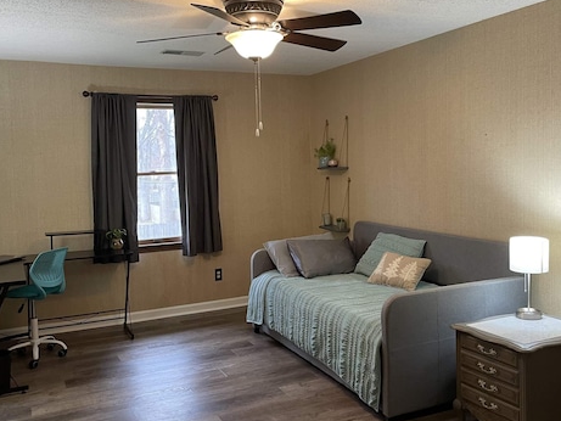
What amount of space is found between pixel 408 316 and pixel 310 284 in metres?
1.45

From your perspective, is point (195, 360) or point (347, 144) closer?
point (195, 360)

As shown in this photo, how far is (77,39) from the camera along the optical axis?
436 centimetres

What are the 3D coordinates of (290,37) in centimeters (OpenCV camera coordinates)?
(6, -104, 340)

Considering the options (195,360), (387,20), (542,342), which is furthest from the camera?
(195,360)

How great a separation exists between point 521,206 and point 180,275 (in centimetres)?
352

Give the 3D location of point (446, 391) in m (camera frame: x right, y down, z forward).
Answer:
(1.03, 1.12, 3.53)

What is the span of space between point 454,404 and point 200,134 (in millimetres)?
3644

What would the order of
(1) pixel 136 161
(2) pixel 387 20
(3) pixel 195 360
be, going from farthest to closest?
(1) pixel 136 161 → (3) pixel 195 360 → (2) pixel 387 20

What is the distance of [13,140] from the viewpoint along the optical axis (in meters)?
5.23

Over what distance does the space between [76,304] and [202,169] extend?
1.78 m

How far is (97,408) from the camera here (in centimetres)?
377

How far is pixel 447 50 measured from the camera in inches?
171

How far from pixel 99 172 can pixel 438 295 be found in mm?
3458

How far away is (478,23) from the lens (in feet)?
13.2

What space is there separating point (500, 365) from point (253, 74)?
4182mm

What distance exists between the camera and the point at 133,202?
5.62m

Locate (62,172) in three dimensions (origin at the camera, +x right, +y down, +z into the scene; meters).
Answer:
(-2.05, -0.36, 5.43)

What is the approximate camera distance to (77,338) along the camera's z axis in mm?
5293

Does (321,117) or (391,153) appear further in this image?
(321,117)

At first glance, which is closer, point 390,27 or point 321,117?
point 390,27

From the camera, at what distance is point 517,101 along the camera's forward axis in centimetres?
377

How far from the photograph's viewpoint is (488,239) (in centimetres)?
409
